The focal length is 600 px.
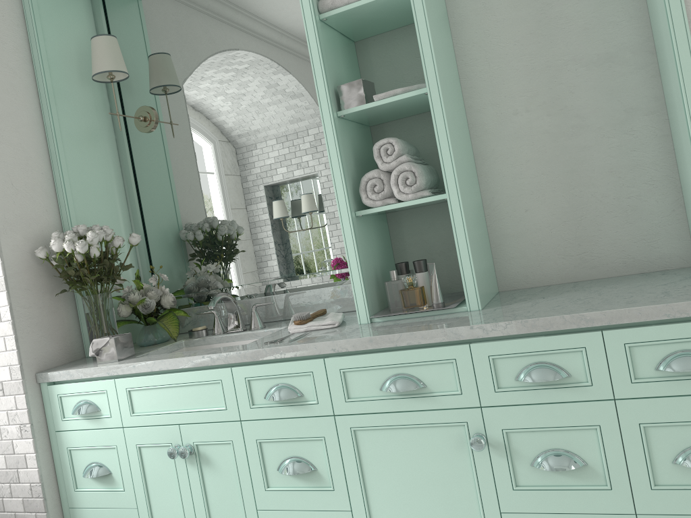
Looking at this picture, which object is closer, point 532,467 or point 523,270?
point 532,467

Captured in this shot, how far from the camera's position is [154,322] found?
3.03 metres

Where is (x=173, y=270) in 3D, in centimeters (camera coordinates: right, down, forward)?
(-95, 20, 329)

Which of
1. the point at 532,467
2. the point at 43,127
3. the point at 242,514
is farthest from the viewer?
the point at 43,127

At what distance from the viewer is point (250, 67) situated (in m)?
3.03

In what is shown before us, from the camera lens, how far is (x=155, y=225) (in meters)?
3.32

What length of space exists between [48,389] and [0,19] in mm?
1776

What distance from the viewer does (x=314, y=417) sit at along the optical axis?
2.20 m

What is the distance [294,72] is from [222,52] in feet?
1.44

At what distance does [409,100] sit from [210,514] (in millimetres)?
1849

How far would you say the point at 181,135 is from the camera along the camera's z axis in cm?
321

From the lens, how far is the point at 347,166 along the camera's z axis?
96.7 inches

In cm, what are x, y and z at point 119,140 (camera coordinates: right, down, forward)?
(-127, -52, 336)

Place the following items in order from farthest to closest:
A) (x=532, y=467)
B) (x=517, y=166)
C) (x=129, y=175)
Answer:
1. (x=129, y=175)
2. (x=517, y=166)
3. (x=532, y=467)

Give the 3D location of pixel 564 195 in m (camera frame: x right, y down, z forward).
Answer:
(0.92, -0.16, 2.50)

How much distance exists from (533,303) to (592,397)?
417 mm

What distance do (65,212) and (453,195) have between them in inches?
76.7

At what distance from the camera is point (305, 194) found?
2954 mm

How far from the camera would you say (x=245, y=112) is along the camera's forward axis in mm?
3056

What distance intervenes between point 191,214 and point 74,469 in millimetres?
1341

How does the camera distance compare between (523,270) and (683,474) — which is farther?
(523,270)

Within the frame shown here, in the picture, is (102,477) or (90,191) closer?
(102,477)

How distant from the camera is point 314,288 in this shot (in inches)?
116
